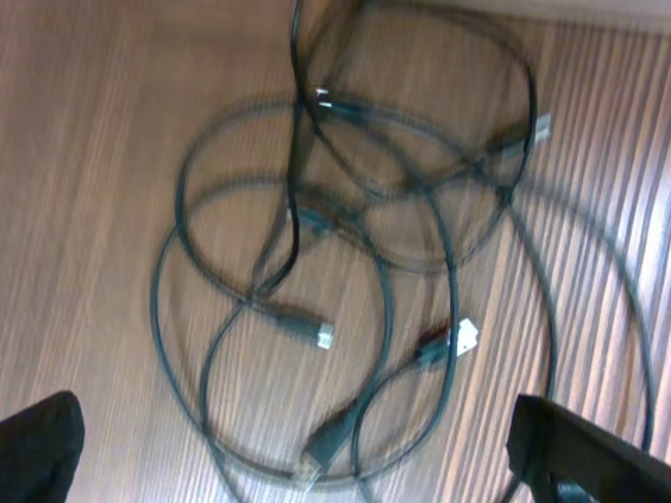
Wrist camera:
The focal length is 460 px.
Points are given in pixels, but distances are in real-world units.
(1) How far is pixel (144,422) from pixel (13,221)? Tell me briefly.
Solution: Straight line: 152 mm.
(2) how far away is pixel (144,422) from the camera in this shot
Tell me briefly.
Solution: 263 mm.
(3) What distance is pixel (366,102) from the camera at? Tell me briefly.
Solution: 253 mm from the camera.
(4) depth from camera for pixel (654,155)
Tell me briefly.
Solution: Estimated at 239 mm.
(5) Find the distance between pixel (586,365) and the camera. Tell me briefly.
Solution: It's 241 mm away.
